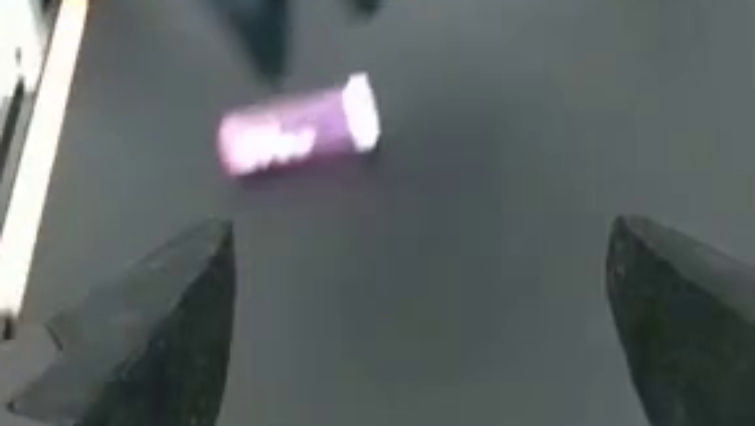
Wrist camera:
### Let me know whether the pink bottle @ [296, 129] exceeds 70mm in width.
No.

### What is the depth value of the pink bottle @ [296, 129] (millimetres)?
Roughly 351mm from the viewpoint.

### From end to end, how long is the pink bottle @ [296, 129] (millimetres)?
Approximately 68mm.

